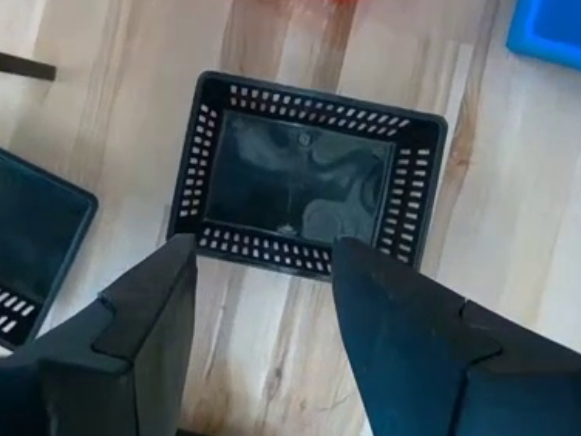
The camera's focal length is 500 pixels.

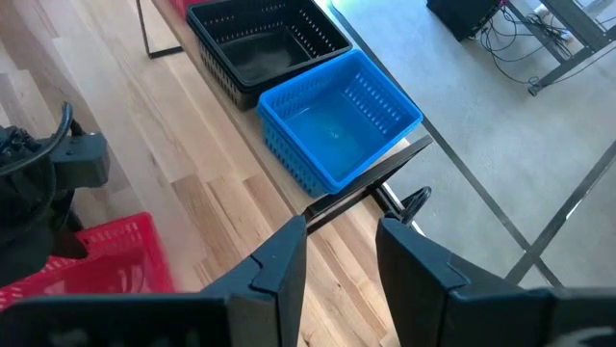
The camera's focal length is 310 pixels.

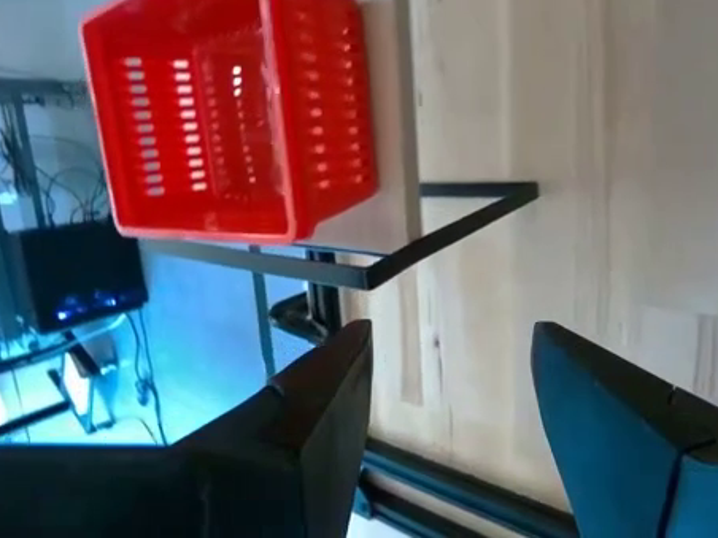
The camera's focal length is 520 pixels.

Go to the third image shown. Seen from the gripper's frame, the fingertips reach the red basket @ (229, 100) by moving 5 inches left, 2 inches up and 8 inches forward.
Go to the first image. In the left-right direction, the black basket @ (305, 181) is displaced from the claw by 2 inches right.
